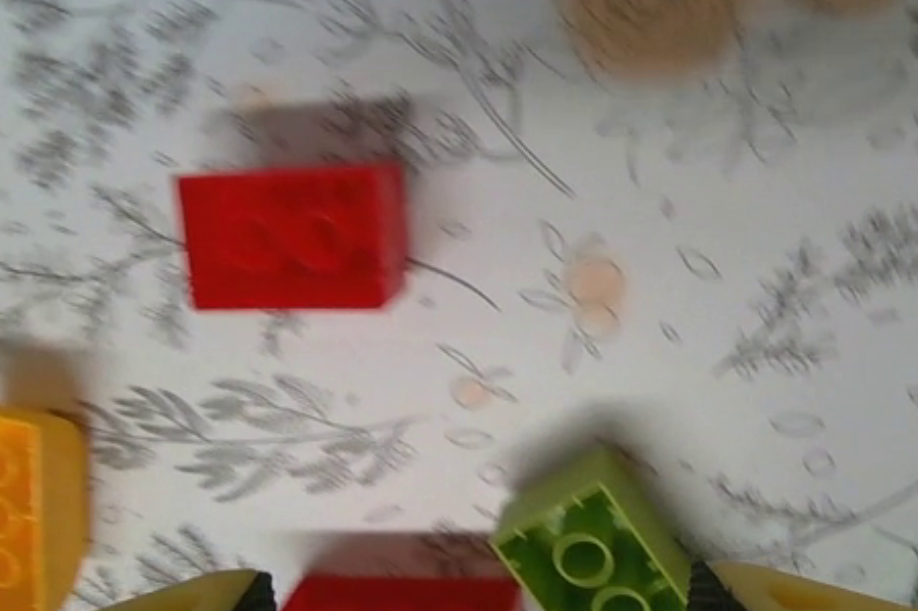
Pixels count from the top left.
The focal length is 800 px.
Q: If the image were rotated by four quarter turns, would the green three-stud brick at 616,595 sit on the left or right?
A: Right.
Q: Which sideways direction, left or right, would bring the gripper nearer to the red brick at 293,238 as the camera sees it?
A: Left.
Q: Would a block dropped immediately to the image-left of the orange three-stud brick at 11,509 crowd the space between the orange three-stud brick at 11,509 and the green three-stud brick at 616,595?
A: No.
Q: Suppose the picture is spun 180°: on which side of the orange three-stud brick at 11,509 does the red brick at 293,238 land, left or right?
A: Left.
